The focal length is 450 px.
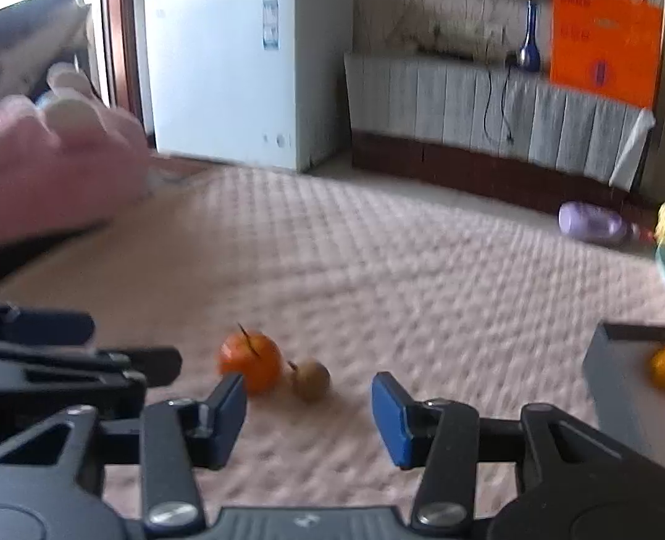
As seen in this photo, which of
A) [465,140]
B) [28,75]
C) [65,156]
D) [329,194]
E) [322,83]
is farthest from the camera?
[322,83]

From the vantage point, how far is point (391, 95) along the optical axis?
173.1 cm

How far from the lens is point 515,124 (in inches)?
60.28

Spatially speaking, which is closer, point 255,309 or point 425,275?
point 255,309

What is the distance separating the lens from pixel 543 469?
6.4 centimetres

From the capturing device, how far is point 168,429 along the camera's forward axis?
79 millimetres

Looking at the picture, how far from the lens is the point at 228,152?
6.418 ft

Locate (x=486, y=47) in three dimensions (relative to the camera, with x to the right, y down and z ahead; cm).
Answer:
(70.3, -99.7, 180.3)

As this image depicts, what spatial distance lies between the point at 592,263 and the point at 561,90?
1266mm

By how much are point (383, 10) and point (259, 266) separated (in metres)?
1.989

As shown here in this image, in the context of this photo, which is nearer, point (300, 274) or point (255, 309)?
point (255, 309)

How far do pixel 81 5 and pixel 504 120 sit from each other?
57.75 inches

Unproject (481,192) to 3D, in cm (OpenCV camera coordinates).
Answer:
(58.5, -30.2, 171.8)

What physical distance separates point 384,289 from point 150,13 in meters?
1.998

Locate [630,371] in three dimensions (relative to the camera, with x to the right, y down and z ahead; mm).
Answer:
(217, 73, 275)

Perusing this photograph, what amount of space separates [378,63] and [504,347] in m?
1.620

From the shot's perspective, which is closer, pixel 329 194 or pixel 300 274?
pixel 300 274

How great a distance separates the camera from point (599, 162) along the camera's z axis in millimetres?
1436

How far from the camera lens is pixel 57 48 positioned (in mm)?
970

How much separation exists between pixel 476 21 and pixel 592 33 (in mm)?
664

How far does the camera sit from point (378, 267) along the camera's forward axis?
1.347ft

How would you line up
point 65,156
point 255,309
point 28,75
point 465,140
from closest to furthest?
point 255,309
point 65,156
point 28,75
point 465,140

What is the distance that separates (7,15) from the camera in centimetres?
81.2
